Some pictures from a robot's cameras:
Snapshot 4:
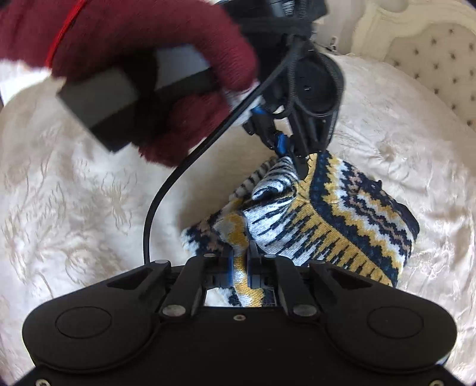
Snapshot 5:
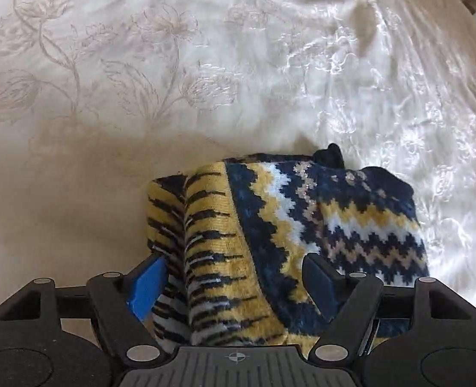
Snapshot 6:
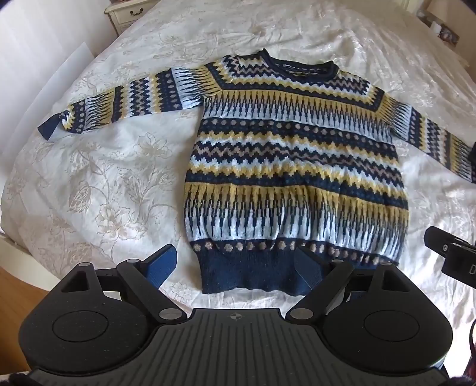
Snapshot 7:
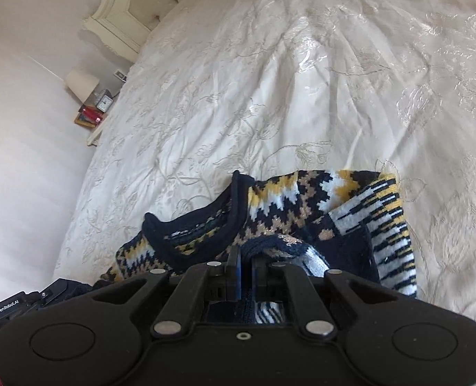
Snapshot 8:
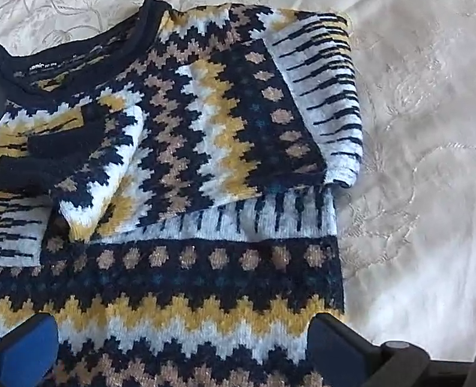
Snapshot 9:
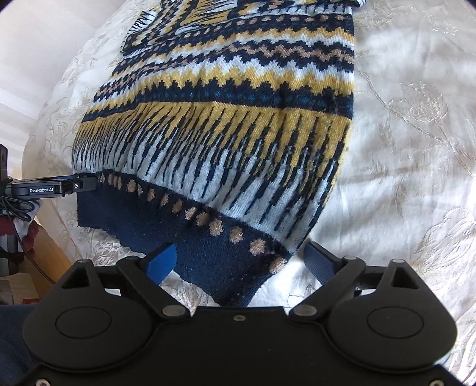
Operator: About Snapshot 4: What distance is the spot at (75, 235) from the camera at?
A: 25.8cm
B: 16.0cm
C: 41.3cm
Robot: B
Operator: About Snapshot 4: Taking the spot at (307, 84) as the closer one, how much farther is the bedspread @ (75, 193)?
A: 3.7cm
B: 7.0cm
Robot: A
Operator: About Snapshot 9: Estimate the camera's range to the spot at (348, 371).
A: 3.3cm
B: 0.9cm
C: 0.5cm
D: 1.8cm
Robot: A
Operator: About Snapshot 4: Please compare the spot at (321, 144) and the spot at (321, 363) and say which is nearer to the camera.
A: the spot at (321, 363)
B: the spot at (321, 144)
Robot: A
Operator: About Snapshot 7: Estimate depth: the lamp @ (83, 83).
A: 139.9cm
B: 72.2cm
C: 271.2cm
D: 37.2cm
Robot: A
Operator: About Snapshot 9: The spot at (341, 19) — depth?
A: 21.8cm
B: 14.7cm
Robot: B
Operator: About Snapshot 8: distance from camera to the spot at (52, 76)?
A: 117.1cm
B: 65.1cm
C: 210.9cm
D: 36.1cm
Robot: D
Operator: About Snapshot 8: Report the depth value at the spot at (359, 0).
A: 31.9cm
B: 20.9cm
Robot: A
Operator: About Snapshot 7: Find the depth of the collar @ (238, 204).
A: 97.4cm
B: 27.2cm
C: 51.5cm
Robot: B
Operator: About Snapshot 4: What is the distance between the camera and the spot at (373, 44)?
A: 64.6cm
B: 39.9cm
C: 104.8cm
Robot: C
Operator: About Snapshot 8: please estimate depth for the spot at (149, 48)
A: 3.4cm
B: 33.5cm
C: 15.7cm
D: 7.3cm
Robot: B
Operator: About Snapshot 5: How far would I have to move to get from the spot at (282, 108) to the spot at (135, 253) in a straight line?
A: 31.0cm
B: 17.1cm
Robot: B
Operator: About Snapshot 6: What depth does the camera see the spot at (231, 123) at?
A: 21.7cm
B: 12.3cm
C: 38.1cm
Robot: C
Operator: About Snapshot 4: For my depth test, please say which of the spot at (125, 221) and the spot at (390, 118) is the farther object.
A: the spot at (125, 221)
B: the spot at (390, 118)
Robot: B
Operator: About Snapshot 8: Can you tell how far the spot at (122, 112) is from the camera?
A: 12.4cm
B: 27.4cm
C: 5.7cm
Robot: B
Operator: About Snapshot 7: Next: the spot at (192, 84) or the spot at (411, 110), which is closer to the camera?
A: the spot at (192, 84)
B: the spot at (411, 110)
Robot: B
